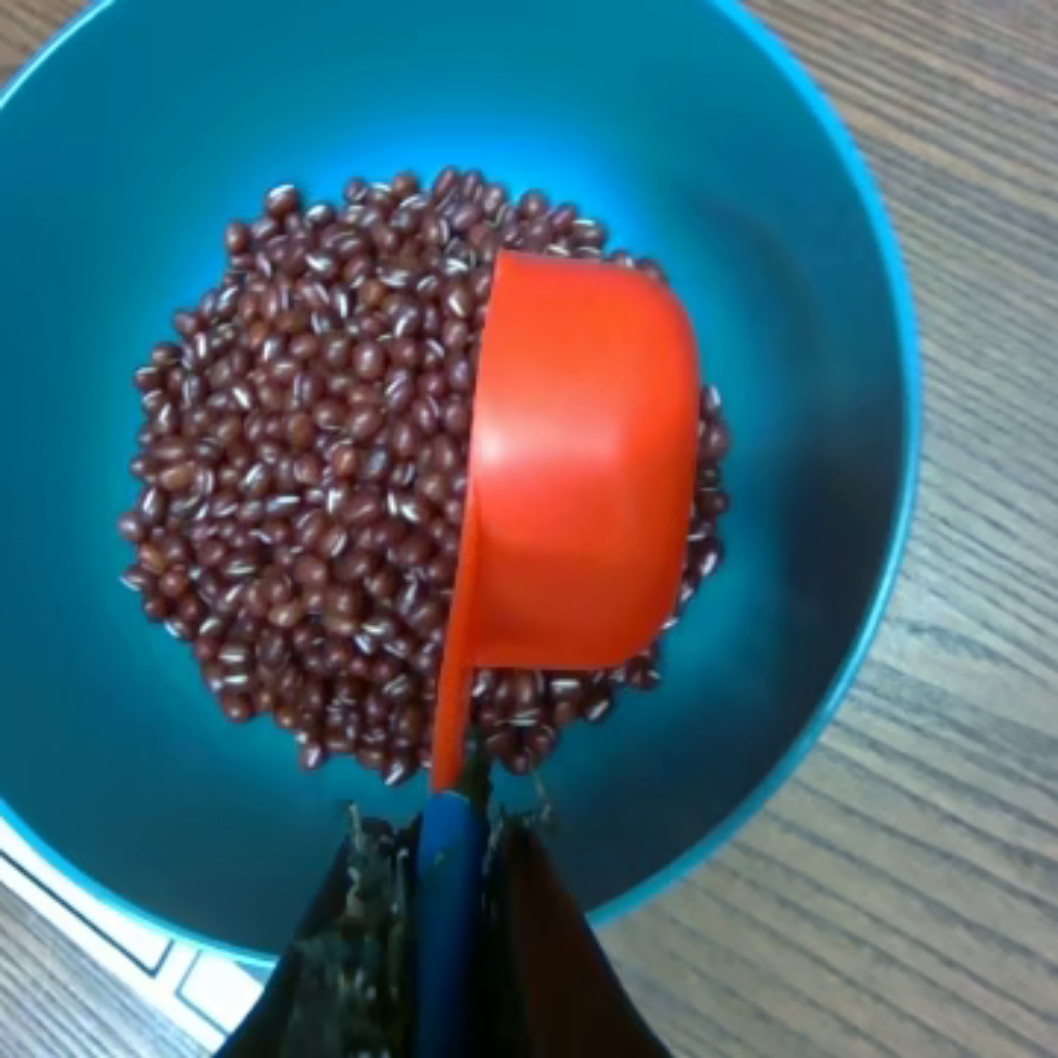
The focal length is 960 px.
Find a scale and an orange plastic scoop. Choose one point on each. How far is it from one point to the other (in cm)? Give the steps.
Scale: at (198, 985), depth ≈ 23.1 cm
Orange plastic scoop: at (583, 436), depth ≈ 11.9 cm
Difference in the image plane ≈ 14.7 cm
Depth difference = 23.1 - 11.9 = 11.2 cm
Straight-line distance = √(difference in the image plane² + depth difference²) = √(14.7² + 11.2²) = 18.5 cm
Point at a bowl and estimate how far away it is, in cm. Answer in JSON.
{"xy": [636, 104], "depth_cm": 17.1}
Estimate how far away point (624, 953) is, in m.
0.227
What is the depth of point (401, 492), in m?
0.188
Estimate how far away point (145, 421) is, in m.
0.210
